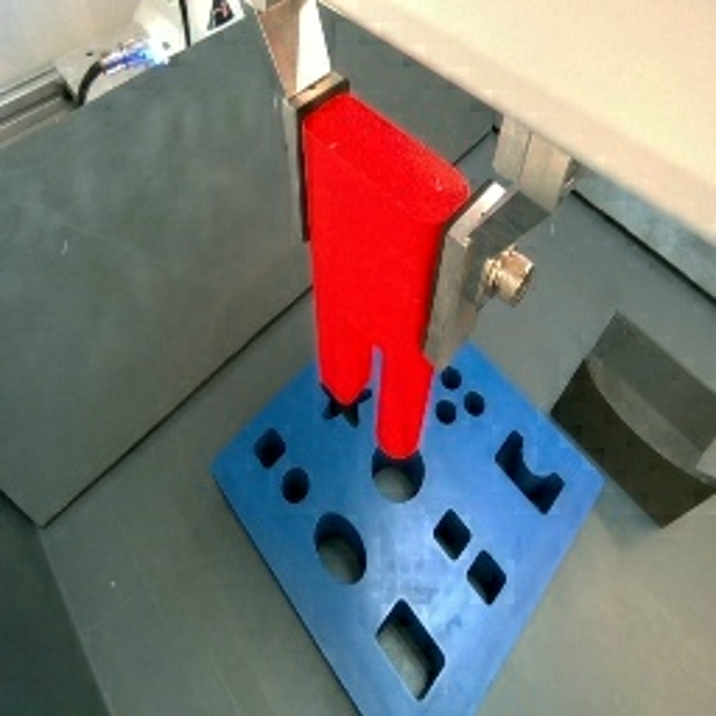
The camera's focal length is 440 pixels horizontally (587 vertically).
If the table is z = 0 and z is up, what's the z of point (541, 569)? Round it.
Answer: 5cm
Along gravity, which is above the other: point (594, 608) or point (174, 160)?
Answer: point (174, 160)
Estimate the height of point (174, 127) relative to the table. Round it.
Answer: 14cm
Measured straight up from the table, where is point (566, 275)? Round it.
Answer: 0cm
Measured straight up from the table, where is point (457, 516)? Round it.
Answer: 5cm
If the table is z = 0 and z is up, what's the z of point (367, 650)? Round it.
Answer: 5cm
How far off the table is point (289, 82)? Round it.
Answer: 30cm
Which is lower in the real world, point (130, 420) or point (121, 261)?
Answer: point (130, 420)
